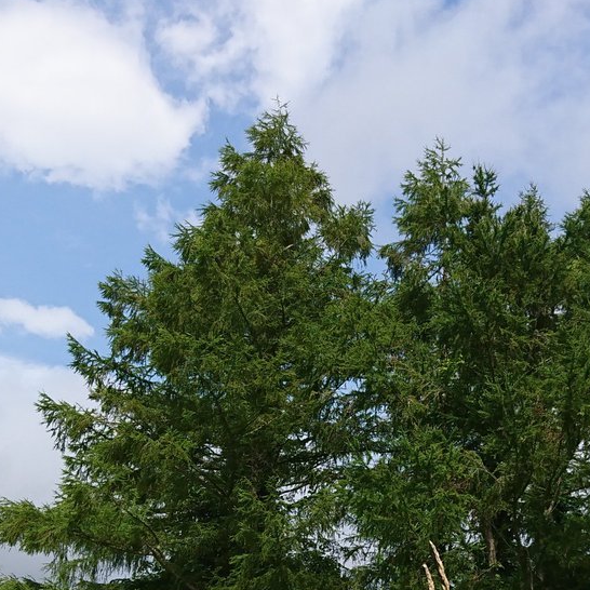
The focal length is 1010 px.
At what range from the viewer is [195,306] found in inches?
642

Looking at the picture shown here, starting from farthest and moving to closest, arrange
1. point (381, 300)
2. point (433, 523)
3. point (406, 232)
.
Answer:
point (406, 232)
point (381, 300)
point (433, 523)

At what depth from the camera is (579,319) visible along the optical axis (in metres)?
13.4

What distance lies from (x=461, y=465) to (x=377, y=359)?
2217 mm

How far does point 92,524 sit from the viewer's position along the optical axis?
14.0 metres

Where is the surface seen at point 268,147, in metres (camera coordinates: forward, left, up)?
(20.11, 0.50, 2.85)

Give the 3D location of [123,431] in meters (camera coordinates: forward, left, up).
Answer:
(14.78, 2.49, -2.01)

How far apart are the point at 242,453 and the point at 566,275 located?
217 inches

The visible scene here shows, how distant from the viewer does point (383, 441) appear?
13645mm

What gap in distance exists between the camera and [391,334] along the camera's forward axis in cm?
1405

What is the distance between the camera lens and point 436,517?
1147cm

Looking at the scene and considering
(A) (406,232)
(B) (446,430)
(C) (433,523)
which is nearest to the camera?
(C) (433,523)

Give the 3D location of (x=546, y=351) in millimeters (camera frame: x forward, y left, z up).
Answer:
(13835, -3485, -788)

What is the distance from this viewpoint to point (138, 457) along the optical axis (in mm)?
14364

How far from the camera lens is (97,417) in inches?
639

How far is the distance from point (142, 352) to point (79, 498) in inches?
145

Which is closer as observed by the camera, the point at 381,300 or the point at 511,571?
the point at 511,571

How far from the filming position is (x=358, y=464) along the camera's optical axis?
12.4m

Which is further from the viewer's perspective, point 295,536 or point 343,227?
point 343,227

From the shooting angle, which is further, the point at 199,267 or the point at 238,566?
the point at 199,267

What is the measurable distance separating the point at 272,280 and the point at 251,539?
533cm

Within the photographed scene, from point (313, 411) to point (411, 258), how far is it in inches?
216

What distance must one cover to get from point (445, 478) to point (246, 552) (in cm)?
311
